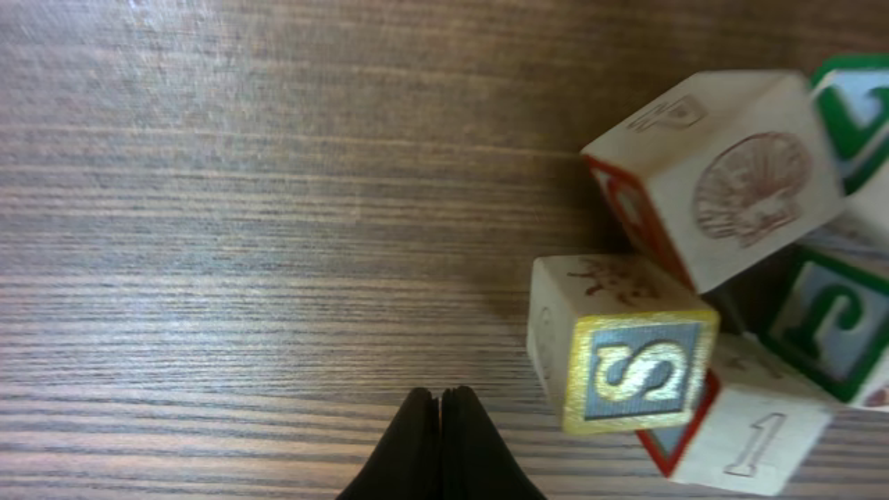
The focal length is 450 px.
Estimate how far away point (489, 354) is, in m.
0.124
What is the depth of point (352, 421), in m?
0.129
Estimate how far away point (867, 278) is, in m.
0.101
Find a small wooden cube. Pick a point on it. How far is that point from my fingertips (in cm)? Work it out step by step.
Where the fingertips would meet: pixel (442, 410), depth ≈ 9.5 cm
Small wooden cube: pixel (621, 327), depth ≈ 8.8 cm
Forward = object depth - fingertip depth = 8.8 - 9.5 = -0.7 cm
Right of the fingertips ≈ 3.5 cm
Down from the fingertips ≈ -1.9 cm
Total distance = √(forward² + right² + down²) = √((-0.7)² + 3.5² + (-1.9)²) = 4.0 cm
